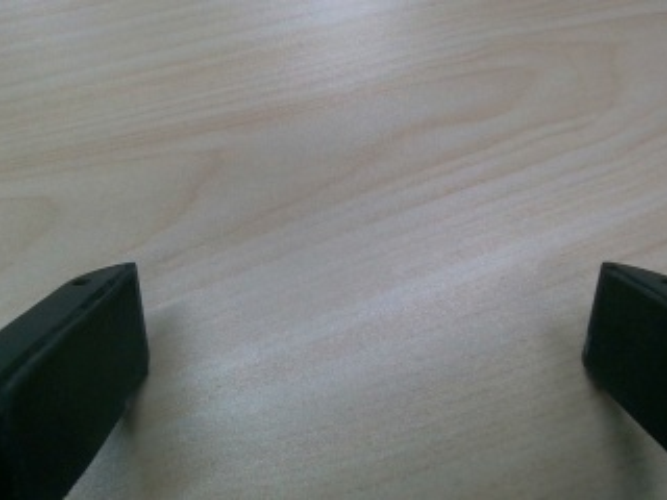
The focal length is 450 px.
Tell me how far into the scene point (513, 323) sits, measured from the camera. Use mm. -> Approx. 104 millimetres
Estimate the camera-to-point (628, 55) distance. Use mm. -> Approx. 143 millimetres
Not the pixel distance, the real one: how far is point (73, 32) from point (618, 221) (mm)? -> Approx. 170 millimetres
